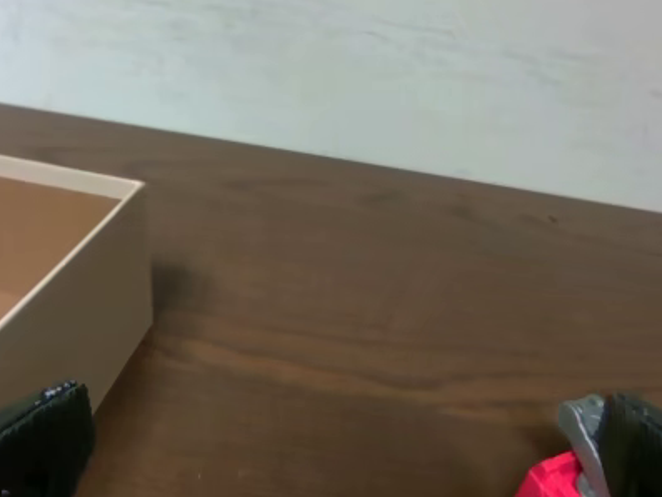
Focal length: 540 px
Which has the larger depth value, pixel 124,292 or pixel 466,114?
pixel 466,114

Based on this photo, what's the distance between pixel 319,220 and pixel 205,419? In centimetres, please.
23.6

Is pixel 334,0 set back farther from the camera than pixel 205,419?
Yes.

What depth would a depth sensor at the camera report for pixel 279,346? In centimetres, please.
35.2

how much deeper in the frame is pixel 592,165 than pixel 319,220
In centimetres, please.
9.3

